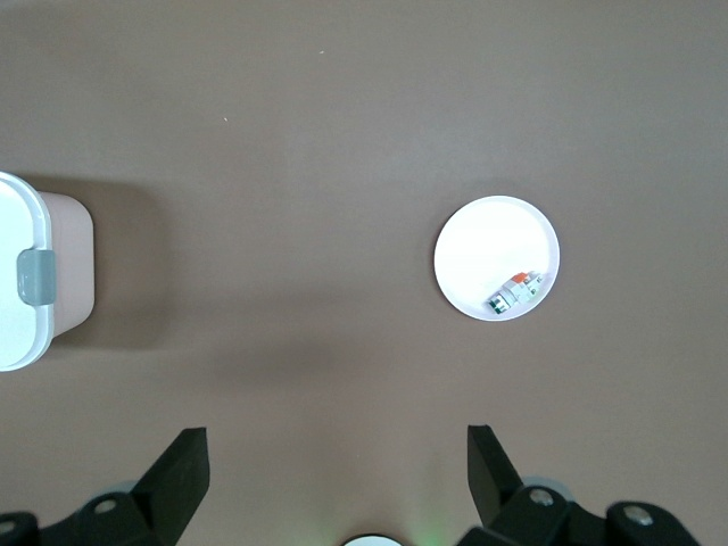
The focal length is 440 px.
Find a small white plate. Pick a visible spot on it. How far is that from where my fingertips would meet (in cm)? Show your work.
Where the fingertips would meet: pixel (337, 435), depth ≈ 16.4 cm
Small white plate: pixel (498, 238), depth ≈ 65.3 cm
Ahead = object depth − fingertip depth = 65.3 − 16.4 = 48.9 cm
Right of the fingertips ≈ 20.7 cm
Down from the fingertips ≈ -11.4 cm
Total distance = √(ahead² + right² + down²) = √(48.9² + 20.7² + (-11.4)²) = 54.3 cm
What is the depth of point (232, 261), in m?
0.66
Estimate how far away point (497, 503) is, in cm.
11.6
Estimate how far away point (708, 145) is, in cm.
64.2
